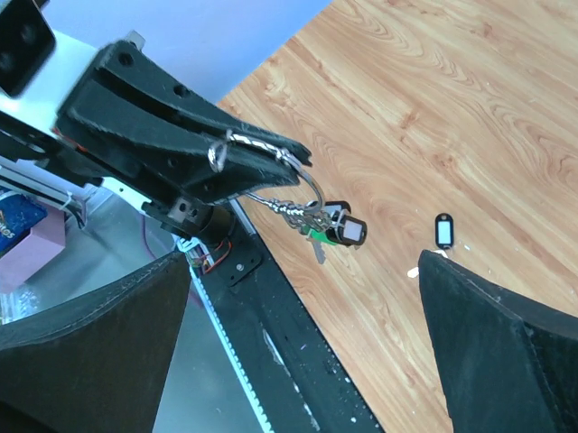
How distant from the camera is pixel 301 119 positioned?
2.158 feet

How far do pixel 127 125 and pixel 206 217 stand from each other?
0.361 metres

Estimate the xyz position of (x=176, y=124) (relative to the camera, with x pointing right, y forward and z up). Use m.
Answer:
(-0.064, 0.223, 0.052)

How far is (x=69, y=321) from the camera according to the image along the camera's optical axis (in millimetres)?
85

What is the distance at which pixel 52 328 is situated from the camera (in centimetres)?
8.0

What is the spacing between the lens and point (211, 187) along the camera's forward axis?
0.259 meters

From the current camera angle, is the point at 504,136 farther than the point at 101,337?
Yes

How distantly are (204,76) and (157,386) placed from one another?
0.748 meters

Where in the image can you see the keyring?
[291, 191]

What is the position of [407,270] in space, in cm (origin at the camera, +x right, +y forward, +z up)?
(15.2, 48.8, -6.8)

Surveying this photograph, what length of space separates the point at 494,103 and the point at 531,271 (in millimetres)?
237

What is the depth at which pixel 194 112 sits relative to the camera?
0.712ft

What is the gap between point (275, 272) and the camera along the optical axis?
56.8 cm

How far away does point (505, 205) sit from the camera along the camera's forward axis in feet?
1.520

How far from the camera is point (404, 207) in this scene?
0.521 metres

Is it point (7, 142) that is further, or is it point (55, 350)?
point (7, 142)

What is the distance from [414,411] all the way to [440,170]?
0.302 m

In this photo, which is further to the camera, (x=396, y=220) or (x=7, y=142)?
(x=396, y=220)
